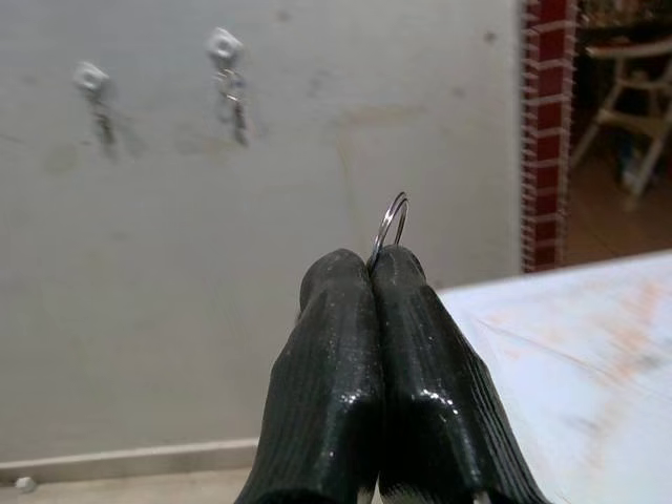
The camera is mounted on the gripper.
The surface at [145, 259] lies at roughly 34.1 in from the camera.
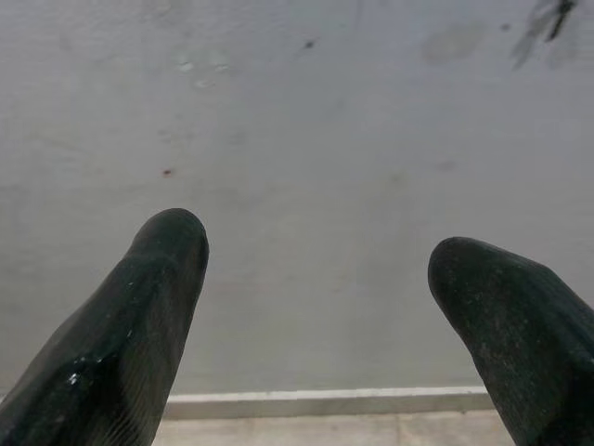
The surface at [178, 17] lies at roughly 17.4 in from the camera.
